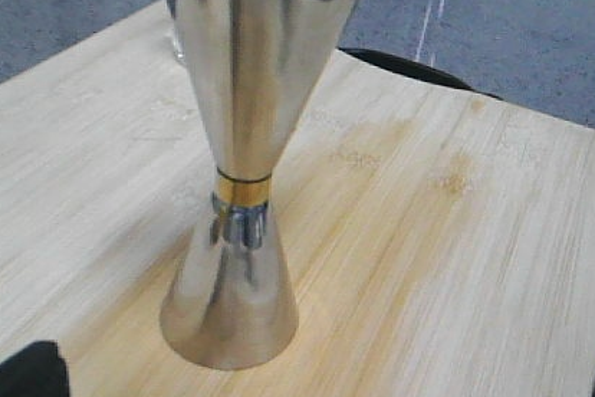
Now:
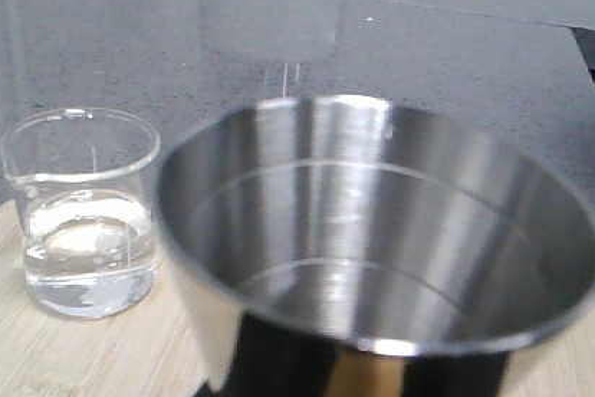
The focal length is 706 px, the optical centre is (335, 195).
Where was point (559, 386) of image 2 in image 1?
[565, 189]
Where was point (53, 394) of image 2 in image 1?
[177, 109]
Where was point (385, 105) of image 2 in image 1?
moved
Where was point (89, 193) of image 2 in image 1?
out of view
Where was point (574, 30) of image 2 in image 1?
out of view
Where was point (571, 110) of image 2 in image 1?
out of view
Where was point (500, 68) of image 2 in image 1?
out of view
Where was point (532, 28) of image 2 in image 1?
out of view
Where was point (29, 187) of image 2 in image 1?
out of view
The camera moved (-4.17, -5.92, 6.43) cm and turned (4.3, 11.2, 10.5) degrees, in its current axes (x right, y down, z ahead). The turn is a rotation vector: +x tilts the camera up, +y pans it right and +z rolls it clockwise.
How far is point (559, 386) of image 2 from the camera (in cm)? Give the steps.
In image 1: (565, 189)
Lens distortion: small
Corrected for the turn = (565, 189) rotated by (-4.3, -11.2, -10.5) degrees = (421, 213)
Parallax in y = 213 - 386 = -173 px
Pixels from centre = 213 - 195 = 18 px
Depth = (focal length · move down - pixels from centre · move ahead) / parallax = (706 · (-5.92) - 18 · 6.43) / (-173) = (-4179.52 - 115.74) / (-173) = -4295.26 / (-173) = 24.8 cm
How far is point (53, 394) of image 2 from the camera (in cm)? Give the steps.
In image 1: (177, 109)
Lens distortion: small
Corrected for the turn = (177, 109) rotated by (-4.3, -11.2, -10.5) degrees = (16, 203)
Parallax in y = 203 - 394 = -191 px
Pixels from centre = 203 - 195 = 8 px
Depth = (focal length · move down - pixels from centre · move ahead) / parallax = (706 · (-5.92) - 8 · 6.43) / (-191) = (-4179.52 - 51.44) / (-191) = -4230.96 / (-191) = 22.2 cm
